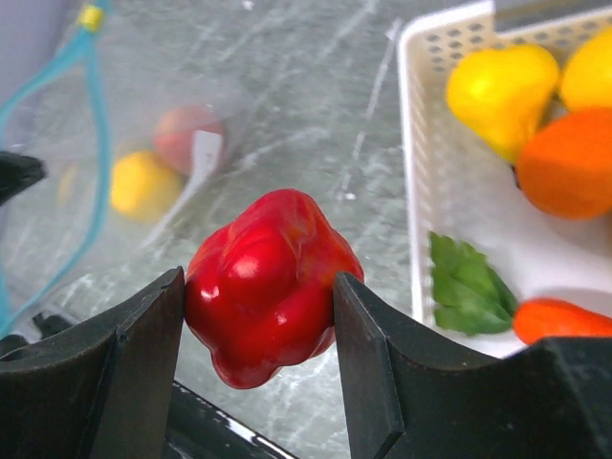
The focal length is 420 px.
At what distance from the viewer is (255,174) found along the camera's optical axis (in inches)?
17.50

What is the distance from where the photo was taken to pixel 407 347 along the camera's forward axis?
0.080 m

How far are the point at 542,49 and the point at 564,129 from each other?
2.68 inches

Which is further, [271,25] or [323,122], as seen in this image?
[271,25]

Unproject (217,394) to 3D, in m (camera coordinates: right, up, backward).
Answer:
(-0.095, -0.176, -0.438)

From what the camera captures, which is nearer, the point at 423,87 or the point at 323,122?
the point at 423,87

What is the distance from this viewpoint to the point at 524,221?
344 mm

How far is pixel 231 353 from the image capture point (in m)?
0.135

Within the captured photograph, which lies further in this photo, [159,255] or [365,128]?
[159,255]

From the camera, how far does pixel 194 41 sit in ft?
1.622

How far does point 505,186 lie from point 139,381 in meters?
0.336

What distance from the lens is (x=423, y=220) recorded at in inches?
12.69

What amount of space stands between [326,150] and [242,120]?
4.26 inches

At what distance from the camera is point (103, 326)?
0.089 meters

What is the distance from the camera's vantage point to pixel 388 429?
0.076 m

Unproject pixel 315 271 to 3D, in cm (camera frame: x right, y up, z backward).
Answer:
(0.3, -1.4, -14.0)

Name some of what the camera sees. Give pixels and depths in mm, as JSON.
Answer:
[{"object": "red pepper", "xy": [272, 282], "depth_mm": 126}]

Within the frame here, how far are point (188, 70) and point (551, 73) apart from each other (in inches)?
14.90
